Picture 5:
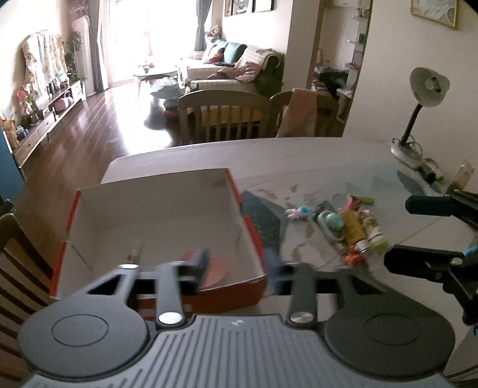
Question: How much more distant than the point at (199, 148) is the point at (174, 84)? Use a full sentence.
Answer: How much farther the point at (174, 84) is than the point at (199, 148) from the camera: 61.7 inches.

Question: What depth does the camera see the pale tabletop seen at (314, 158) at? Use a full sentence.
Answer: From the viewpoint of this photo, the pale tabletop seen at (314, 158) is 25.3 inches away.

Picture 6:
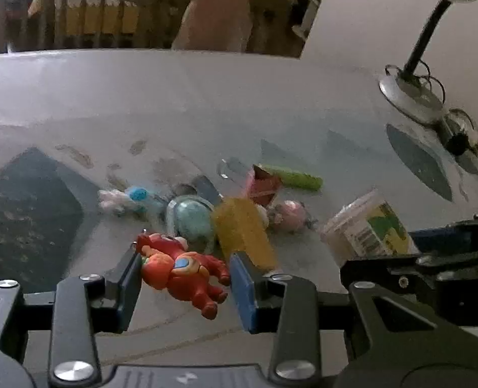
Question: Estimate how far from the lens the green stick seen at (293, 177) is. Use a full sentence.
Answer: The picture puts the green stick seen at (293, 177) at a depth of 17.3 inches.

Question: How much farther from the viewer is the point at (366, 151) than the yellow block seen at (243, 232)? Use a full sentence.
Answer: The depth offset of the point at (366, 151) relative to the yellow block seen at (243, 232) is 9.6 inches.

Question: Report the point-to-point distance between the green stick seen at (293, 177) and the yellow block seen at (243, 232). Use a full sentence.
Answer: The actual distance between the green stick seen at (293, 177) and the yellow block seen at (243, 232) is close to 5.6 inches.

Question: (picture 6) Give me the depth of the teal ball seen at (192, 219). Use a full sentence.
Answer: The scene depth at the teal ball seen at (192, 219) is 12.8 inches.

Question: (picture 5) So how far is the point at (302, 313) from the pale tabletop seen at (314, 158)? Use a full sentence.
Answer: The estimated distance from the pale tabletop seen at (314, 158) to the point at (302, 313) is 25.2 inches.

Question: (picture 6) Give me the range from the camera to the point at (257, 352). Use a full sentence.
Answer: The distance between the lens and the point at (257, 352) is 11.5 inches.

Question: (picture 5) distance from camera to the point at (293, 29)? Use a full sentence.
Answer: The camera's distance to the point at (293, 29) comes out to 63.7 inches.

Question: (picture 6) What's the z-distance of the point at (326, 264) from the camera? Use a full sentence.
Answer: Relative to the camera, the point at (326, 264) sits at a depth of 15.0 inches.

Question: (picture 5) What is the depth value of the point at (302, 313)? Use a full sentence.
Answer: The picture puts the point at (302, 313) at a depth of 2.4 inches.

